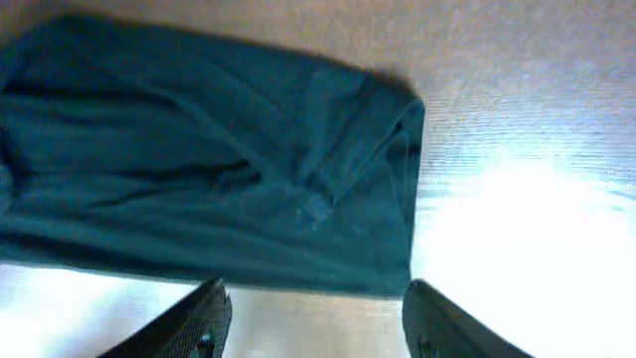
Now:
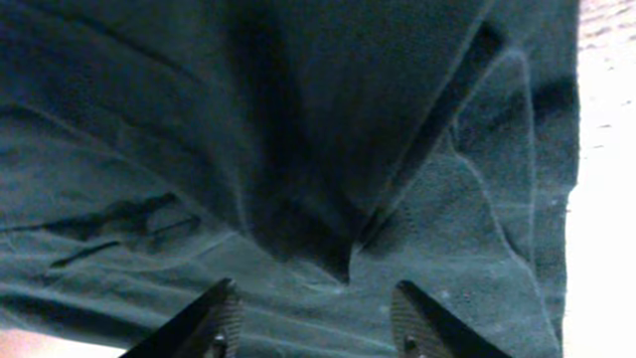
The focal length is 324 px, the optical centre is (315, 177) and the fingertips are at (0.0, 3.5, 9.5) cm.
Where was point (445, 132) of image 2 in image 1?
[382, 155]
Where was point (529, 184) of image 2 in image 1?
[403, 179]
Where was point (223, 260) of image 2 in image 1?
[251, 206]
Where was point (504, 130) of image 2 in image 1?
[399, 157]
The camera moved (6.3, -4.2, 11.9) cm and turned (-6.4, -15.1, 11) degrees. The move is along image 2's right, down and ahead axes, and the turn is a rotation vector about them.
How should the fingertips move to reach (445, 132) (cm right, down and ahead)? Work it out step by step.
Same point in image 1: (382, 155)
Lens distortion: too large to triangulate
Depth ≈ 8.0 cm
Right of the camera = (x - centre x) × depth / focal length = (445 - 315) × 8.0 / 324 = 3.2 cm
Down from the camera = (y - centre y) × depth / focal length = (132 - 177) × 8.0 / 324 = -1.1 cm
Offset = (right, down, depth) - fingertips = (3.2, -1.1, 8.0) - (0.0, 3.5, 9.5) = (3.2, -4.6, -1.5) cm
Would the fingertips close on that exact spot? no
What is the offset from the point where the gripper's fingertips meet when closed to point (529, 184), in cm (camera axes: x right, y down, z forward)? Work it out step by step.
Same point in image 1: (403, 179)
Lens distortion: small
With the camera's turn undone = (403, 179) rotated by (6.4, 15.1, -11) degrees = (500, 113)
Parallax in y = 113 - 184 = -71 px
Pixels from centre = 113 - 177 = -64 px
Depth = (focal length × move down - pixels from centre × move ahead) / parallax = (324 × (-4.2) - (-64) × 11.9) / (-71) = (-1360.8 - (-761.6)) / (-71) = -599.2 / (-71) = 8.4 cm
Right of the camera = (x - centre x) × depth / focal length = (529 - 315) × 8.4 / 324 = 5.5 cm
Down from the camera = (y - centre y) × depth / focal length = (184 - 177) × 8.4 / 324 = 0.2 cm
Offset = (right, down, depth) - fingertips = (5.5, 0.2, 8.4) - (0.0, 3.5, 9.5) = (5.5, -3.3, -1.1) cm
Would the fingertips close on that exact spot? no
